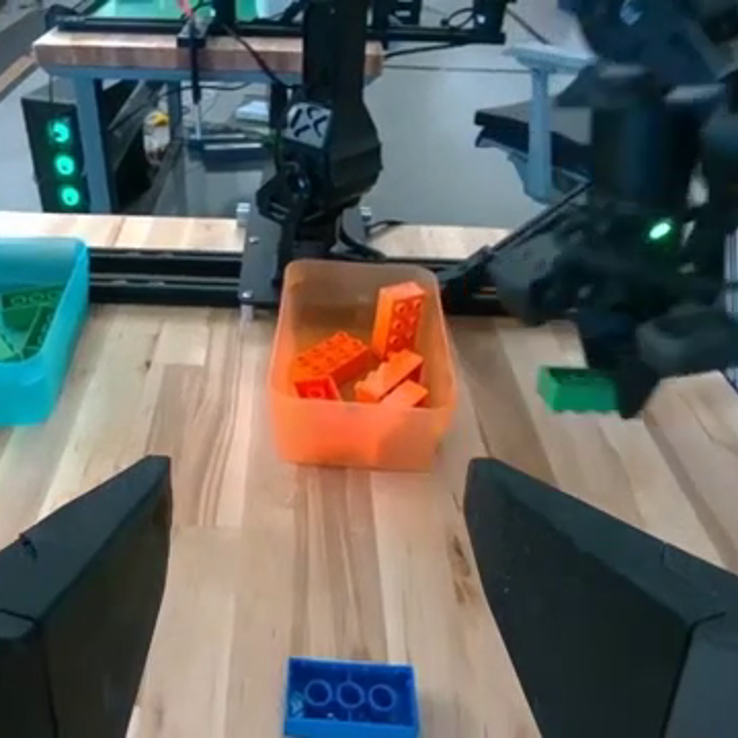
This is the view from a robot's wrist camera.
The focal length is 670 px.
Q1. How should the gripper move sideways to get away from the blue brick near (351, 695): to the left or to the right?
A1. left

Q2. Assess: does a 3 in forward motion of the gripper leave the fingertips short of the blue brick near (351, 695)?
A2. Yes.

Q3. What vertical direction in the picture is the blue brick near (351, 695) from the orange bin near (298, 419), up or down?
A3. down

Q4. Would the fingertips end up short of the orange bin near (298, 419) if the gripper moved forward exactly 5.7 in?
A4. Yes.

